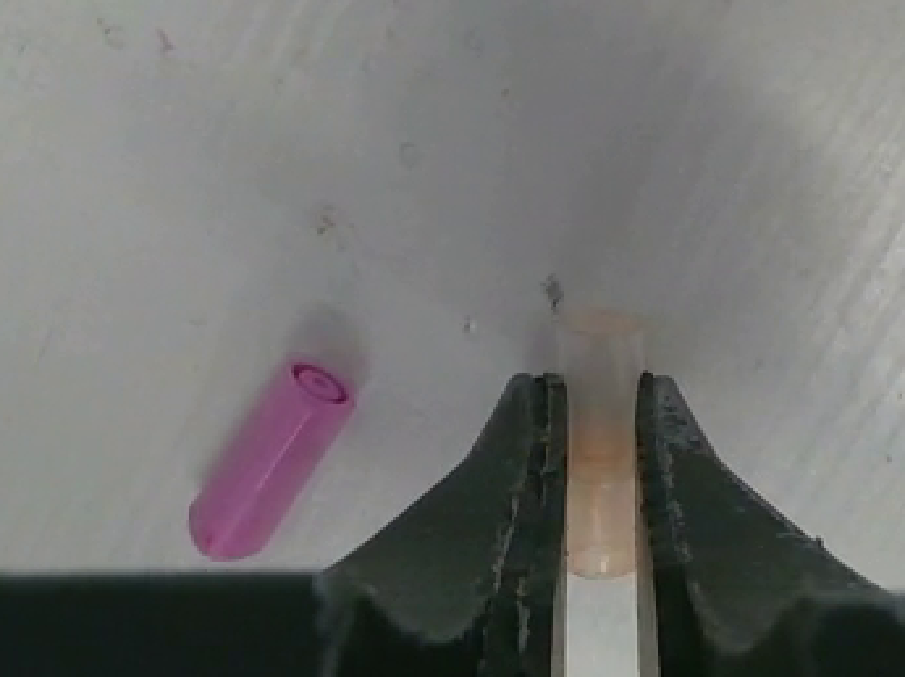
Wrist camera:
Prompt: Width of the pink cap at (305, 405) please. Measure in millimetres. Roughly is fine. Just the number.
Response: 13

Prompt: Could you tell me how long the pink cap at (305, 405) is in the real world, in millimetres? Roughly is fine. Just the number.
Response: 32

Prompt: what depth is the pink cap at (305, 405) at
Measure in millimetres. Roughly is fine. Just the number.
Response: 149

